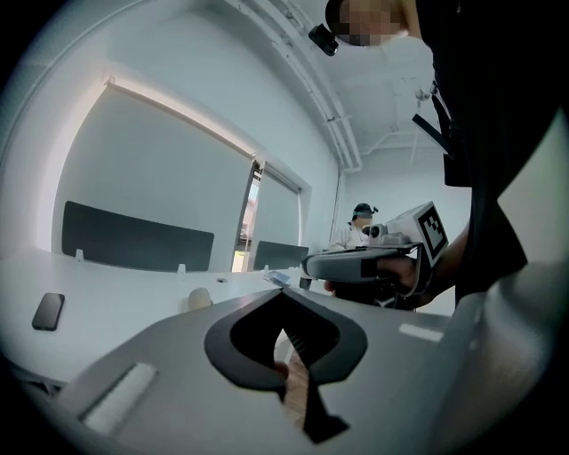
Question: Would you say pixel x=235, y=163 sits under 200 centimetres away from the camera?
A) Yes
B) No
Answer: A

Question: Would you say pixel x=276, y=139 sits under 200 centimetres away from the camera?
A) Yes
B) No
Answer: A

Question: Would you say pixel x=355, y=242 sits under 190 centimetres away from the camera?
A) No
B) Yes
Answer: B

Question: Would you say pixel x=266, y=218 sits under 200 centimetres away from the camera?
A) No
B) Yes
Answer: B

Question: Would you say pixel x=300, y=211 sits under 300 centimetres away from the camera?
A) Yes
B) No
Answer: A

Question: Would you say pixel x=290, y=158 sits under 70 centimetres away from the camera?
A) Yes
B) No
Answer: B

